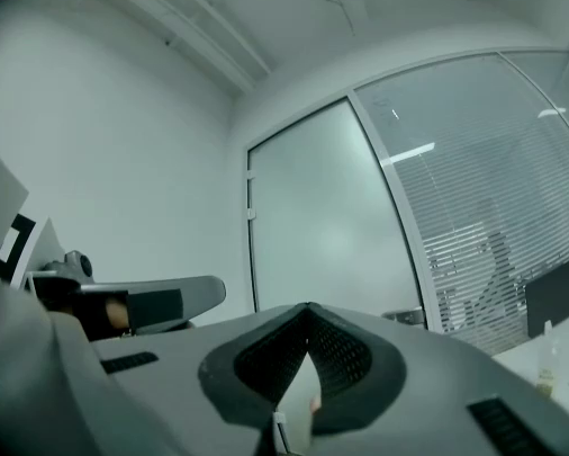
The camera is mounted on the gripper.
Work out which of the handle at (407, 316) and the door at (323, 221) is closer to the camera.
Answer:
the handle
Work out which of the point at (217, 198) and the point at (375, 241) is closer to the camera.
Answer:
the point at (375, 241)
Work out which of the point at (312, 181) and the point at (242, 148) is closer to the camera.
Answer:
the point at (312, 181)
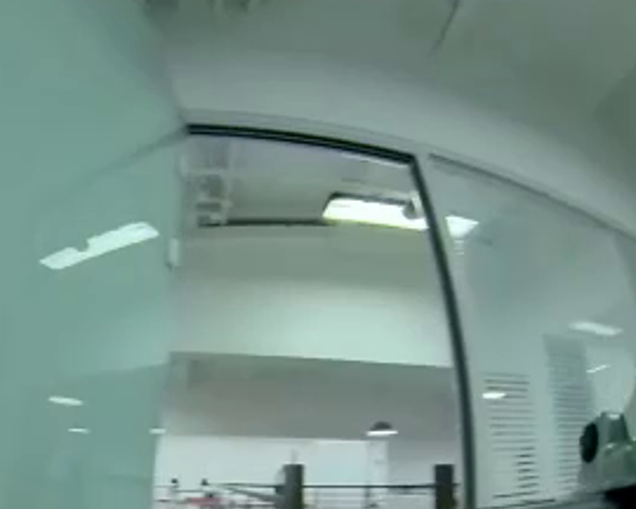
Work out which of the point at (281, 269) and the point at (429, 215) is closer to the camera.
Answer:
the point at (429, 215)
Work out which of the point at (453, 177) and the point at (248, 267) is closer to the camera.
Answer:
the point at (453, 177)
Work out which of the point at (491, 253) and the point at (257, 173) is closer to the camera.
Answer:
the point at (491, 253)
